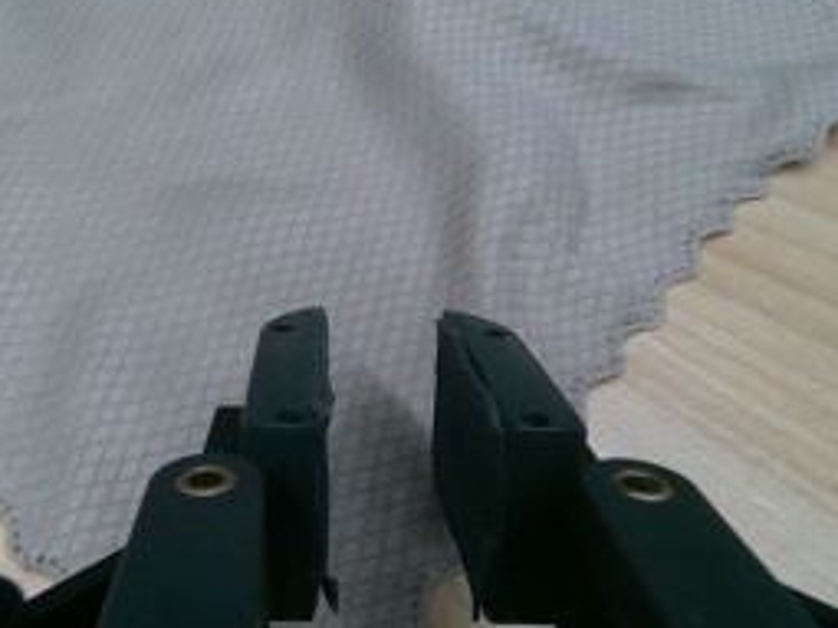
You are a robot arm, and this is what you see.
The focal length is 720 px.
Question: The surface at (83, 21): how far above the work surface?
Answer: 0.0 centimetres

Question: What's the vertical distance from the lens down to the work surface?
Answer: 10.6 centimetres

